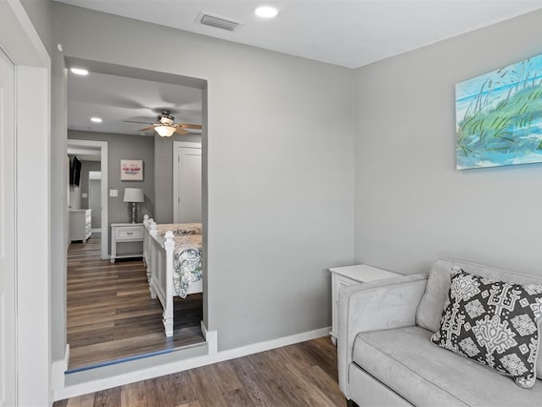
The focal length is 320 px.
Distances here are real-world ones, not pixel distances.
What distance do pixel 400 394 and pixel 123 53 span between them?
2.71 m

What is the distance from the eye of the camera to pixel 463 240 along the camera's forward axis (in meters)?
2.28

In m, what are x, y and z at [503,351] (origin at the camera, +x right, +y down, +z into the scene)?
(1.10, 0.70, 1.50)

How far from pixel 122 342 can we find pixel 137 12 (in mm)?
2496

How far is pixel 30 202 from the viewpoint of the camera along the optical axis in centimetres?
176

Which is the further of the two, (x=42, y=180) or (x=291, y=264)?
(x=291, y=264)

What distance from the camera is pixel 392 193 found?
2.81 meters

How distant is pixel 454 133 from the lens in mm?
2317

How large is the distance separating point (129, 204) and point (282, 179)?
4684 millimetres

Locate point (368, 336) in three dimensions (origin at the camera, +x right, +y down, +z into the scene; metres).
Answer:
(0.59, 0.81, 1.92)

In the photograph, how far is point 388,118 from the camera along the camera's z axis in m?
2.82

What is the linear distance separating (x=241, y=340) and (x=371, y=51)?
2693 millimetres

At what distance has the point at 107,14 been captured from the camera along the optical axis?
2156 mm

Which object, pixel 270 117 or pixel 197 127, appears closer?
pixel 270 117

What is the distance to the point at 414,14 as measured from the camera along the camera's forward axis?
83.8 inches

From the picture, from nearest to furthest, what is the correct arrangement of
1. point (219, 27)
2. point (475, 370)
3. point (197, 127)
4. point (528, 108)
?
point (475, 370)
point (528, 108)
point (219, 27)
point (197, 127)

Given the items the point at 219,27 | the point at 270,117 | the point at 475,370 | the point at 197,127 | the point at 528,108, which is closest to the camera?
the point at 475,370

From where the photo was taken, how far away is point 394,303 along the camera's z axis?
82.5 inches

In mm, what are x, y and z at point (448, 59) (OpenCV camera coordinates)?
(1325, -1076, 2380)

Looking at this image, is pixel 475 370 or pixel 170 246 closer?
pixel 475 370

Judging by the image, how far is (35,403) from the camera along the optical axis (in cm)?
179

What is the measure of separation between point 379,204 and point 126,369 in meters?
2.45

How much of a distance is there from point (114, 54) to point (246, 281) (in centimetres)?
197
